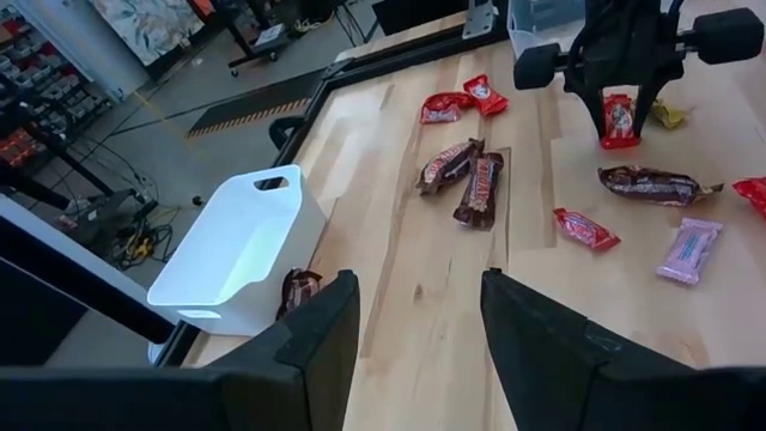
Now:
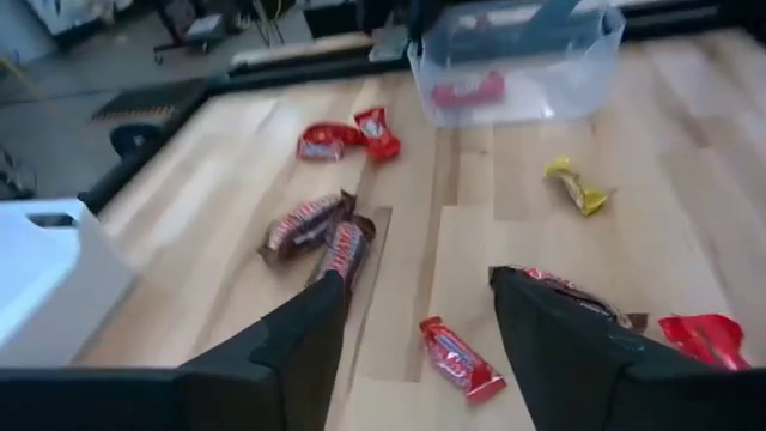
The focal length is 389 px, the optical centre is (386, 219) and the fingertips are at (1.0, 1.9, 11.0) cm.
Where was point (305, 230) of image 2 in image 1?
[449, 168]
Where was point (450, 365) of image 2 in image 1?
[579, 232]
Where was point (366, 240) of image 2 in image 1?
[498, 168]
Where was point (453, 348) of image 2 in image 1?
[579, 222]
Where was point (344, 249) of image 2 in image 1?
[484, 174]
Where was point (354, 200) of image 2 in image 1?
[483, 143]
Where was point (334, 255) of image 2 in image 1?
[479, 178]
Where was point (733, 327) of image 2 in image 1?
out of view
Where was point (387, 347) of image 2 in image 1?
[528, 231]
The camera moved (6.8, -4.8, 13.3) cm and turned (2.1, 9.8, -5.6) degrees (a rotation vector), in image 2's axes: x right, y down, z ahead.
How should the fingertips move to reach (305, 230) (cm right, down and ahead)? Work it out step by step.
Match in image 1: (449, 168)
Lens distortion: small
With the camera's turn undone = (449, 168) rotated by (-2.1, -9.8, 5.6) degrees = (386, 186)
Shift in x = 386 - 305 = 81 px
Pixels from centre = 386 - 386 = 0 px
Depth = (focal length * move right - pixels from centre * move ahead) / shift = (389 * 6.8 - 0 * 13.3) / 81 = (2645.2 - 0) / 81 = 2645.2 / 81 = 32.7 cm
Right of the camera = (x - centre x) * depth / focal length = (305 - 386) * 32.7 / 389 = -6.8 cm
Down from the camera = (y - centre y) * depth / focal length = (230 - 219) * 32.7 / 389 = 0.9 cm
From the fingertips = (right, down, depth) - fingertips = (-6.8, 0.9, 32.7) - (1.0, 1.9, 11.0) = (-7.8, -1.0, 21.7) cm
Is that point where the fingertips would close? no
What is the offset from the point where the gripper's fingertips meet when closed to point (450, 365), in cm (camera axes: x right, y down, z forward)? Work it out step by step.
Match in image 1: (579, 232)
Lens distortion: small
With the camera's turn undone = (579, 232) rotated by (-2.1, -9.8, 5.6) degrees = (500, 259)
Shift in y = 259 - 365 = -106 px
Pixels from centre = 259 - 219 = 40 px
Depth = (focal length * move down - pixels from centre * move ahead) / shift = (389 * (-4.8) - 40 * 13.3) / (-106) = (-1867.2 - 532) / (-106) = -2399.2 / (-106) = 22.6 cm
Right of the camera = (x - centre x) * depth / focal length = (450 - 386) * 22.6 / 389 = 3.7 cm
Down from the camera = (y - centre y) * depth / focal length = (365 - 219) * 22.6 / 389 = 8.5 cm
From the fingertips = (right, down, depth) - fingertips = (3.7, 8.5, 22.6) - (1.0, 1.9, 11.0) = (2.7, 6.6, 11.6) cm
Is that point where the fingertips would close? no
